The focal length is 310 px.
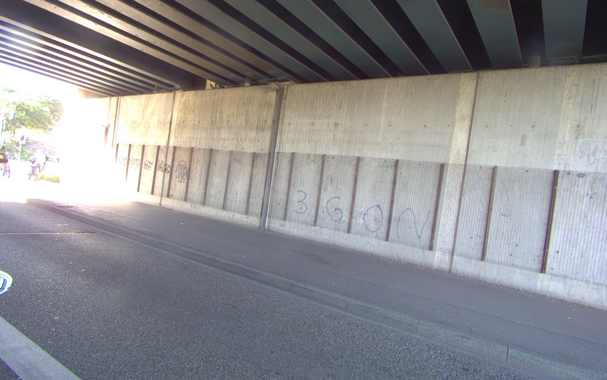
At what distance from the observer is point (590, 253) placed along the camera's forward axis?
593 centimetres

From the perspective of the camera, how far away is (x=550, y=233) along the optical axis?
618cm

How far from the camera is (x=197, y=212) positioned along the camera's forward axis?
1159 cm

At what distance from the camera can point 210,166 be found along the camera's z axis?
11.4 meters

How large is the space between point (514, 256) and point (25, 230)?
34.0 ft

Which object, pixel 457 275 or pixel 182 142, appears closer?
pixel 457 275

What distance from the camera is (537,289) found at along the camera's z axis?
20.6 feet

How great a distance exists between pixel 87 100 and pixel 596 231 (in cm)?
2082

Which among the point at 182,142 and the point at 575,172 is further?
the point at 182,142

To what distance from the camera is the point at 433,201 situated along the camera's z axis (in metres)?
7.39

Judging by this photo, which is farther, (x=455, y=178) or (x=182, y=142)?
(x=182, y=142)

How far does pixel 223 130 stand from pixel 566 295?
33.9 ft

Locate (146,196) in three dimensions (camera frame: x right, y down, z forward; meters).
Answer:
(-6.75, -0.10, 13.33)

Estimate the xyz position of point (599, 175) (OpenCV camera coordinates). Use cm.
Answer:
(558, -41, 591)

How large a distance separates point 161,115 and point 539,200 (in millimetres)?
13177

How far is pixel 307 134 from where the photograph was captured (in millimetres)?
9281

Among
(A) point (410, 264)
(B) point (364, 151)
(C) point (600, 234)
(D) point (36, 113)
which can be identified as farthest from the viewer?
(D) point (36, 113)

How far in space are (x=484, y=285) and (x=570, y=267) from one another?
5.10 feet

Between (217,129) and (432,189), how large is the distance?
25.0 ft

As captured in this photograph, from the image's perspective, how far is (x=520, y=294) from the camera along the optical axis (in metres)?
6.13

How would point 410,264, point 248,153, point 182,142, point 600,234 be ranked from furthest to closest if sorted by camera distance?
point 182,142, point 248,153, point 410,264, point 600,234

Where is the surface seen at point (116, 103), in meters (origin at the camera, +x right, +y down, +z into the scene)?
(-9.06, -4.41, 14.99)

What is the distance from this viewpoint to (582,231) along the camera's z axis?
601 cm
